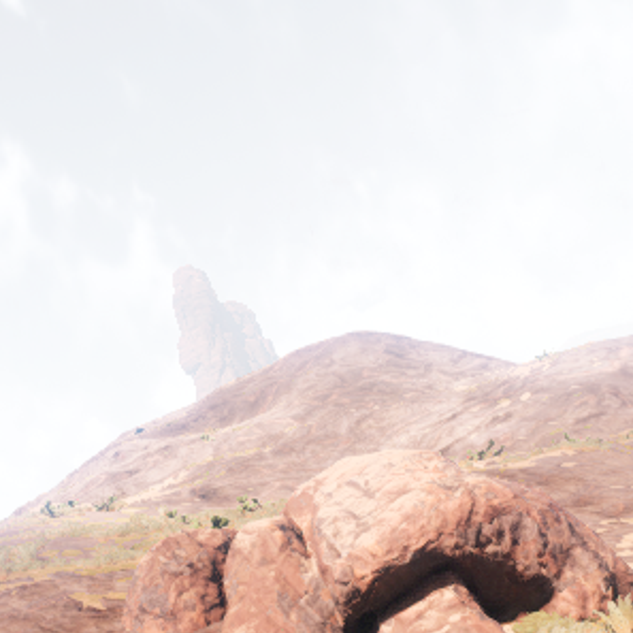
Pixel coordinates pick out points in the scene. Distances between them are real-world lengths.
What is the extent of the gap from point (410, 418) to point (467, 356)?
15.3m

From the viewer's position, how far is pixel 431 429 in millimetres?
27525

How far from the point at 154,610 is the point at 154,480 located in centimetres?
2511

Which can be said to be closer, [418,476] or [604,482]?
[418,476]

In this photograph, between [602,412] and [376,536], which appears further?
[602,412]

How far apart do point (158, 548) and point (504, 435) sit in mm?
18772

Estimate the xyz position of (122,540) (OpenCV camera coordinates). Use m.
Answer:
(-4.19, 4.89, 13.88)

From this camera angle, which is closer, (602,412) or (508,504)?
(508,504)

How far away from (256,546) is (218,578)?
0.86 m

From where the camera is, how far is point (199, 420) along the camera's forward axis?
1642 inches

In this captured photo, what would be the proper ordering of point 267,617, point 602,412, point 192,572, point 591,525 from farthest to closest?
point 602,412 → point 591,525 → point 192,572 → point 267,617

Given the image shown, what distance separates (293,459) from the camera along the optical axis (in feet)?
91.2

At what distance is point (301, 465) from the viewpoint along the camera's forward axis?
27.1 metres

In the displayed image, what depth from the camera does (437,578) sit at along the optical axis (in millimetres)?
6726

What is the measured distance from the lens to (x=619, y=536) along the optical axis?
9661 millimetres

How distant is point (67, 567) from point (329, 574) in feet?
17.0

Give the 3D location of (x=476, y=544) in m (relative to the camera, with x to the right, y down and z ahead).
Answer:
(1.62, 2.37, 6.72)

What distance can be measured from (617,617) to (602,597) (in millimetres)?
1053

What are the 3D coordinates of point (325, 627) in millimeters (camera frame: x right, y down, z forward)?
(85, 3201, 6506)

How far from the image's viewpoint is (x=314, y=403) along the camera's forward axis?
1434 inches

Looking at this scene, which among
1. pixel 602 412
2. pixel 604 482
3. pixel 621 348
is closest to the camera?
pixel 604 482

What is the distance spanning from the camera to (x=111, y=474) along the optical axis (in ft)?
109

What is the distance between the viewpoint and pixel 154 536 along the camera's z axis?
13.7 metres
